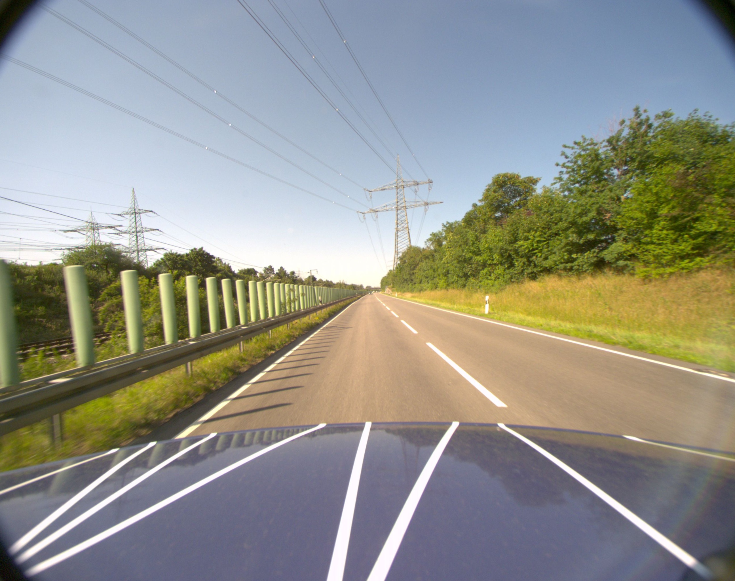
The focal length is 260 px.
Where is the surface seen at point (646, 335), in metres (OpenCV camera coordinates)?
(7.91, 1.19, 7.34)

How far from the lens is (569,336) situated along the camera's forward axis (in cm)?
808

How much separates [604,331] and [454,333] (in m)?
4.74

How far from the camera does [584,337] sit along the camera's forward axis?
774 centimetres

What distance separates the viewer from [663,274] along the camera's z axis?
372 inches

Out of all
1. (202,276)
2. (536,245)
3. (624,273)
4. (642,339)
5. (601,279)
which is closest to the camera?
(642,339)

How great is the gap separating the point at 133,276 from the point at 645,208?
5896 cm

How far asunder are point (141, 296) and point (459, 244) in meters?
24.0

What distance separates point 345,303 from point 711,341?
1153 inches

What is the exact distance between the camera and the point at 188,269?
180ft

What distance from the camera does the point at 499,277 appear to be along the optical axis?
2112 centimetres

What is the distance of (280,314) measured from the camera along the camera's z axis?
967 cm

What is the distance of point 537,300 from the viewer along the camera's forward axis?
48.9 feet

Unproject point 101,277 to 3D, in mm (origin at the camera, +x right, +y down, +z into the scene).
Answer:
(-35865, -2070, 34684)

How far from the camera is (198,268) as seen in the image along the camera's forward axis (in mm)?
53156

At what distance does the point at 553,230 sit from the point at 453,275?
13.5 m

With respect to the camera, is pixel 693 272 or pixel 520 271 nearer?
pixel 693 272

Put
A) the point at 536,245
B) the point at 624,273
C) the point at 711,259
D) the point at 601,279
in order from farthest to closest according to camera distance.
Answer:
the point at 536,245
the point at 601,279
the point at 624,273
the point at 711,259

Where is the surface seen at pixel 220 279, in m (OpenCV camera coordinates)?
(-37.31, -3.40, 64.72)

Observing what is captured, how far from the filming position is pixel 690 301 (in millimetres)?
8137

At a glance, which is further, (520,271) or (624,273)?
(520,271)

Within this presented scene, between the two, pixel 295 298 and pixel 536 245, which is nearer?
pixel 295 298

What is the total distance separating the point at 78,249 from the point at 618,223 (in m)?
60.8
